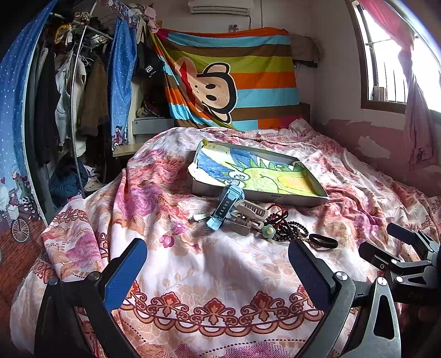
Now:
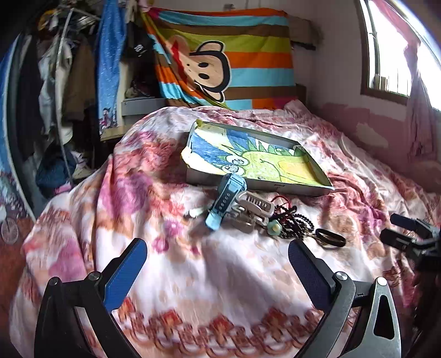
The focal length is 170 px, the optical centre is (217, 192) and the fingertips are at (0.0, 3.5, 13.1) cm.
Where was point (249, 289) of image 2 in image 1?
[241, 276]
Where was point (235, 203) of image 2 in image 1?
[234, 210]
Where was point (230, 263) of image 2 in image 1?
[226, 256]
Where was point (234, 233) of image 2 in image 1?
[232, 235]
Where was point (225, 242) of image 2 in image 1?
[223, 240]
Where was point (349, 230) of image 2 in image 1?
[342, 234]
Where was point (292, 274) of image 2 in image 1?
[281, 267]
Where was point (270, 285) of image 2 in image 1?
[259, 273]
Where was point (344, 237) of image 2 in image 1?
[337, 240]
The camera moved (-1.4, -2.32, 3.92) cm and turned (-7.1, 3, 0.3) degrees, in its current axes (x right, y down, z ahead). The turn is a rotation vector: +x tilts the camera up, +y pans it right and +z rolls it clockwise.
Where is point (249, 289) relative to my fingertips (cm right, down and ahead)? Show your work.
Match in image 1: (241, 276)
Lens distortion: too large to triangulate
Estimated depth ≈ 14.5 cm
Right of the camera ≈ 3.1 cm
Down from the camera ≈ 9.5 cm
Offset = (right, down, depth) − fingertips = (3.1, 9.5, 14.5) − (0.0, 3.5, 13.1) = (3.1, 6.0, 1.4) cm
Would closing now pinch that exact spot? no
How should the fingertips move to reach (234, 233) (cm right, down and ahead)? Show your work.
Match in image 1: (232, 235)
Lens distortion: small
With the camera's turn undone = (232, 235) rotated by (7.1, -3, -0.3) degrees = (223, 213)
Disparity in y = 213 − 233 = -20 px
Pixels from centre = 213 − 192 = 21 px
Depth = (focal length × move down − pixels from centre × move ahead) ÷ disparity = (170 × (-2.32) − 21 × 3.92) ÷ (-20) = (-394.4 − 82.32) ÷ (-20) = -476.72 ÷ (-20) = 23.8 cm
Right of the camera ≈ 2.4 cm
Down from the camera ≈ 6.0 cm
Offset = (right, down, depth) − fingertips = (2.4, 6.0, 23.8) − (0.0, 3.5, 13.1) = (2.4, 2.5, 10.7) cm
Would closing now pinch that exact spot? no
